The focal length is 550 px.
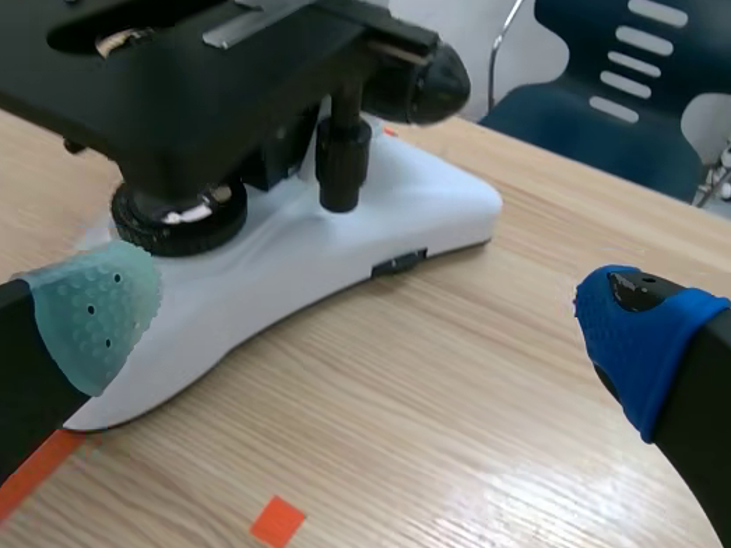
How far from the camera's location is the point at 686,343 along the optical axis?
84 mm

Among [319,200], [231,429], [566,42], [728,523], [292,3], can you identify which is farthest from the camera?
[566,42]

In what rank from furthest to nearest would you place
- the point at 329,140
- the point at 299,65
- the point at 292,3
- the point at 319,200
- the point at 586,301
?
the point at 319,200 → the point at 329,140 → the point at 292,3 → the point at 299,65 → the point at 586,301

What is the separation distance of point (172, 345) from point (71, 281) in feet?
0.585

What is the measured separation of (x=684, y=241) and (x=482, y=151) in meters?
0.185

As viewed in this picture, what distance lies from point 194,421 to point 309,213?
0.414 ft

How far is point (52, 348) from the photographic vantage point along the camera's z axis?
0.094m

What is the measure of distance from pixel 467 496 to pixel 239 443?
119mm

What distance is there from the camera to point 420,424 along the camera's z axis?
30.0cm

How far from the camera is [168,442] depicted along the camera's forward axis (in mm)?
283

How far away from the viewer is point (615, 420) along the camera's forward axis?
309 mm

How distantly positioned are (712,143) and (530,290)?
1.506 meters

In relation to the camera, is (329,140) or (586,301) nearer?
(586,301)

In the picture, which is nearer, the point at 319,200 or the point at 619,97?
the point at 319,200

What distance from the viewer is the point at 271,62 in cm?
19.3

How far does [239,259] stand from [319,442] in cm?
10.3

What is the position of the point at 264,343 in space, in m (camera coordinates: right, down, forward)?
(-0.059, 0.041, 0.328)

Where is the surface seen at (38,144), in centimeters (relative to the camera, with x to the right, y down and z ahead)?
(-25.0, -9.9, 43.4)

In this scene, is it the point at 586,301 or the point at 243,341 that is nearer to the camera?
the point at 586,301

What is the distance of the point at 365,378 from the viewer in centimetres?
31.7

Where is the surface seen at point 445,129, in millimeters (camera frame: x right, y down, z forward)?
(74, -135, 504)

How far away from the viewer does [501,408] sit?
30.9 centimetres

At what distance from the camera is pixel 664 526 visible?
0.269 metres
